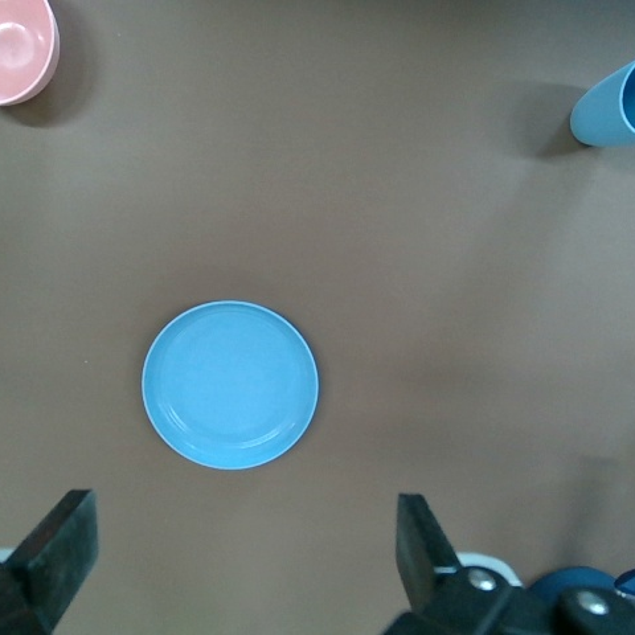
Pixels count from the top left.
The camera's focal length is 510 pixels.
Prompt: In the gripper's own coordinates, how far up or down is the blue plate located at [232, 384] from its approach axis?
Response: Down 0.066 metres

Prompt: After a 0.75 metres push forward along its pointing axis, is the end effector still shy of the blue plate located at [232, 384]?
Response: No

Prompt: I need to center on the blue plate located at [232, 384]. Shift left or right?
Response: Left

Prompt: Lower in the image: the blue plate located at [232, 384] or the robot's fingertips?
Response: The robot's fingertips

